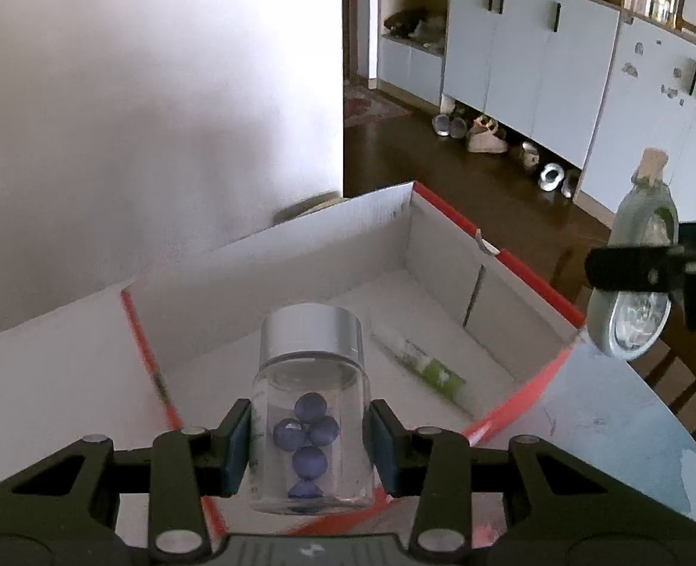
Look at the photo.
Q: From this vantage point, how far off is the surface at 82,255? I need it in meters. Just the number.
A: 1.057
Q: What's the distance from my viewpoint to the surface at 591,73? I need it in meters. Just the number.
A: 1.604
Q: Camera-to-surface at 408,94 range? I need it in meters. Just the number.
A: 2.751
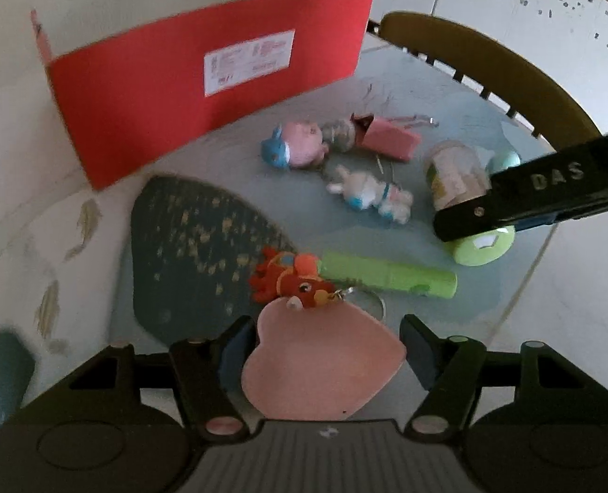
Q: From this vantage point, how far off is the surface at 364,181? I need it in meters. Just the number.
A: 0.226
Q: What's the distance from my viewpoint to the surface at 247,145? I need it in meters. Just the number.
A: 0.264
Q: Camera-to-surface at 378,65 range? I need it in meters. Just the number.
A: 0.368
